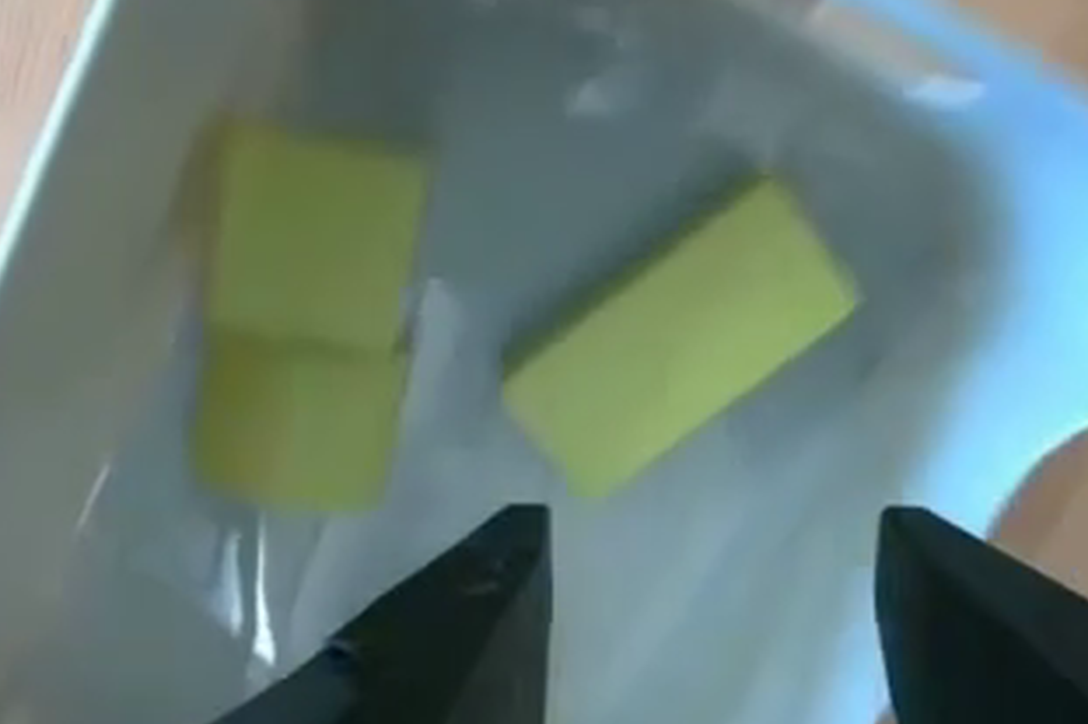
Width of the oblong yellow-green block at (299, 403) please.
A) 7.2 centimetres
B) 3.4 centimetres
B) 3.4 centimetres
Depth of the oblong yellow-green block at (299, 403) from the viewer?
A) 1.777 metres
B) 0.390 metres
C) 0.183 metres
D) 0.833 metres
C) 0.183 metres
